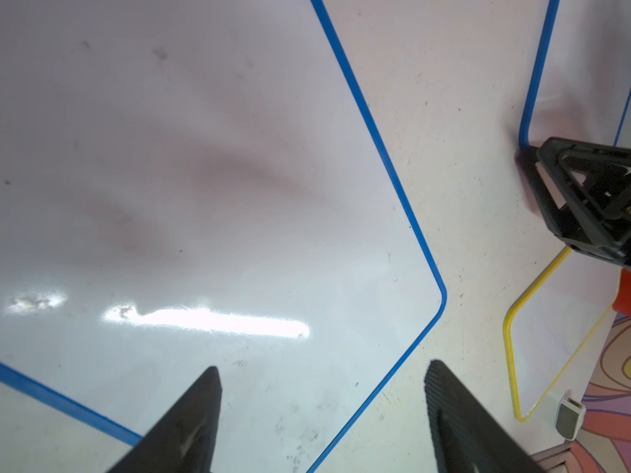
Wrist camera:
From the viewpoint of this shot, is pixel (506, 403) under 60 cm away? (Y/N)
Y.
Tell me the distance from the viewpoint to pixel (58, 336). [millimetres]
119 mm.
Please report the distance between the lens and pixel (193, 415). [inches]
3.0 in.
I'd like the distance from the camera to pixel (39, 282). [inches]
4.4 in.
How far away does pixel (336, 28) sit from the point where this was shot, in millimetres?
145 mm.
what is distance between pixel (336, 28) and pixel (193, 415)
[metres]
0.177 m.
